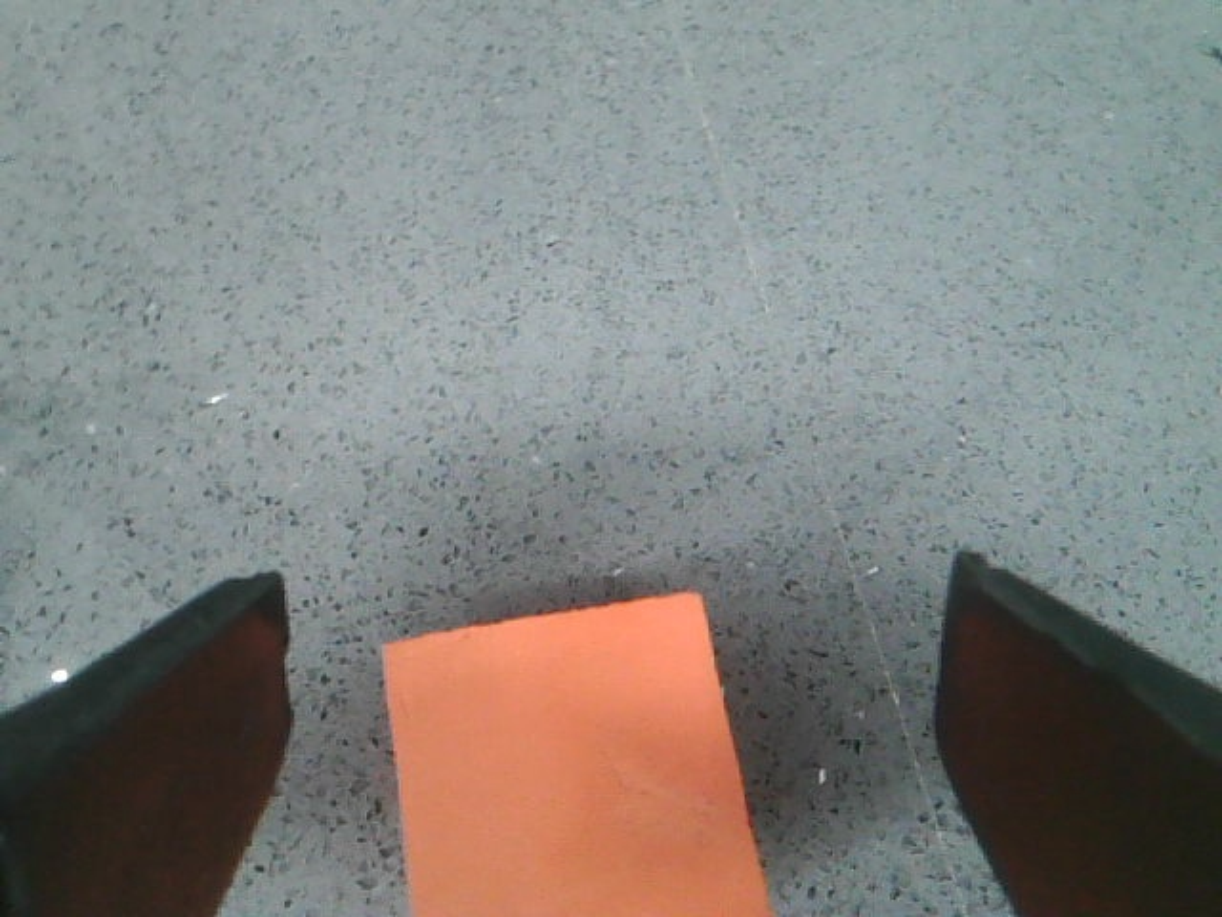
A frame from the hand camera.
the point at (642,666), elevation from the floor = 2.4 inches
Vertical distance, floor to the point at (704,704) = 2.4 inches
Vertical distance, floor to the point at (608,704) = 2.4 inches
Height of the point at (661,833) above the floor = 2.4 inches
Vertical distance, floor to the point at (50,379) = 0.0 inches
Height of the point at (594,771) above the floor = 2.4 inches
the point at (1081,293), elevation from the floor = 0.0 inches
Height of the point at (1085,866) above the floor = 5.8 inches
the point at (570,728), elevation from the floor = 2.4 inches
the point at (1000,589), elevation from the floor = 5.6 inches
